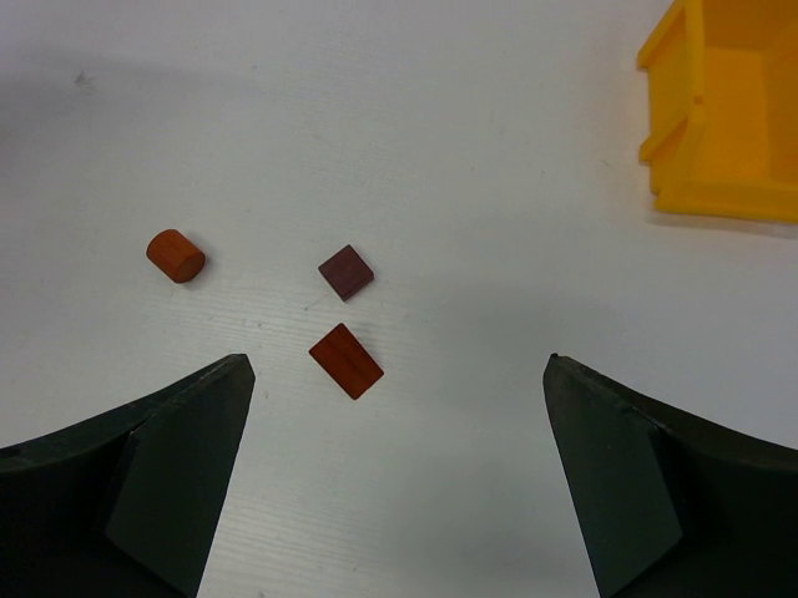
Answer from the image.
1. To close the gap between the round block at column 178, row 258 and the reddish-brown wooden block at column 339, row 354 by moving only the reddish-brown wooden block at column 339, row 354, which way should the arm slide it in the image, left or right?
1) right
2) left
2
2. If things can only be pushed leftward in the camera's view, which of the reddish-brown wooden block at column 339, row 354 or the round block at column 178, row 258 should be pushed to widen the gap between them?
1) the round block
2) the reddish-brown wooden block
1
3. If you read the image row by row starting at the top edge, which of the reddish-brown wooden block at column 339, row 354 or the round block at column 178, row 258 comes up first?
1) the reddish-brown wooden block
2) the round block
2
